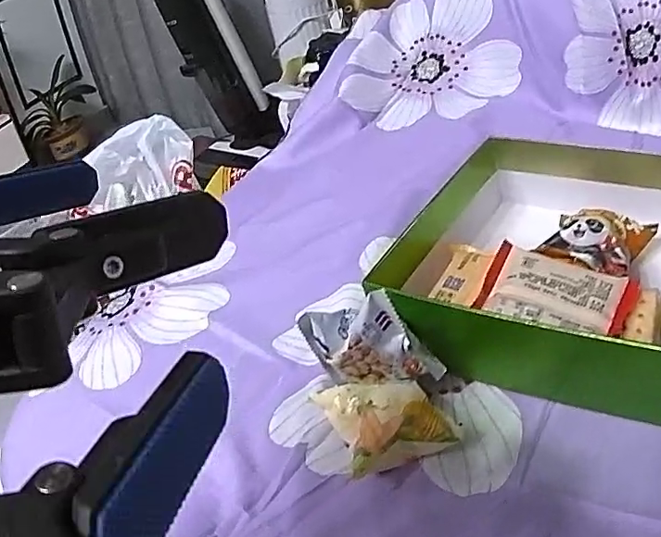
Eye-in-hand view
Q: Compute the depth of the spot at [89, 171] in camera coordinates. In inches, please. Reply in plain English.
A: 8.4 in from the camera.
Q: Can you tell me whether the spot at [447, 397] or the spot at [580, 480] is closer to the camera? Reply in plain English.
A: The spot at [580, 480] is the nearer one.
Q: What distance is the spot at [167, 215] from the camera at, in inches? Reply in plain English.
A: Roughly 5.2 in.
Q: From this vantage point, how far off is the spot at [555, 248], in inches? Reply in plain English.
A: 14.1 in.
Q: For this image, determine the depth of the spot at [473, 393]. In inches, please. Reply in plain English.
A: Depth: 13.7 in.
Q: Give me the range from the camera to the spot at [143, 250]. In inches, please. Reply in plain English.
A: Approximately 5.0 in.
